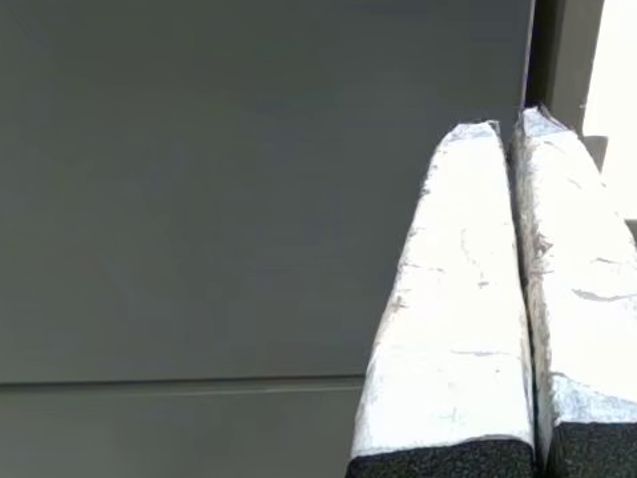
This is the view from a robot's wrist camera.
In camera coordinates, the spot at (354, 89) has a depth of 31.8 cm.
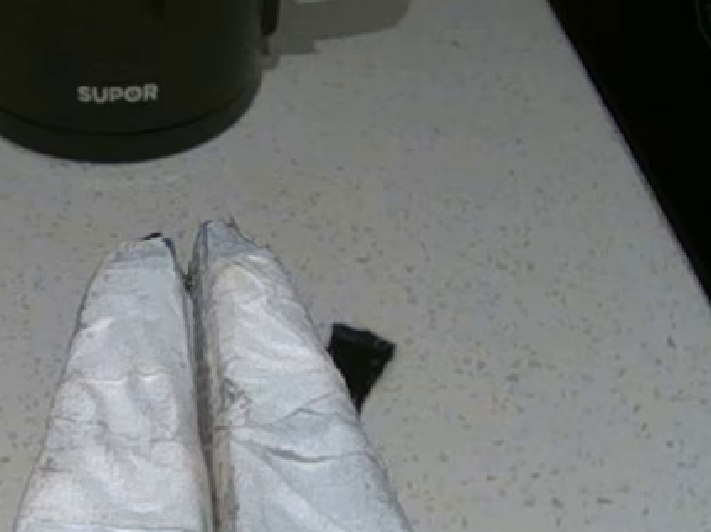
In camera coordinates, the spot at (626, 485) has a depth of 40.5 cm.
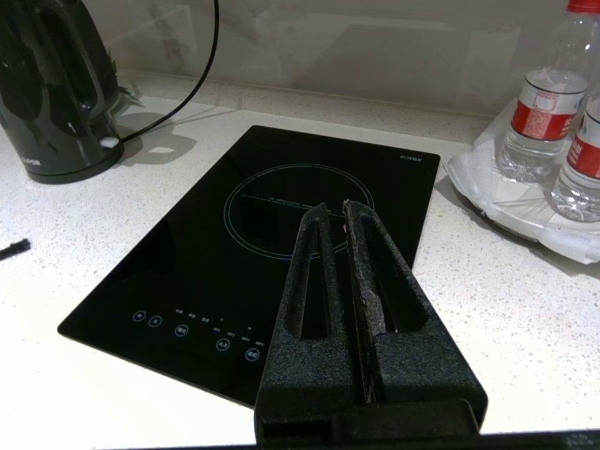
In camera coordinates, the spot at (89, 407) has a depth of 34.6 cm.
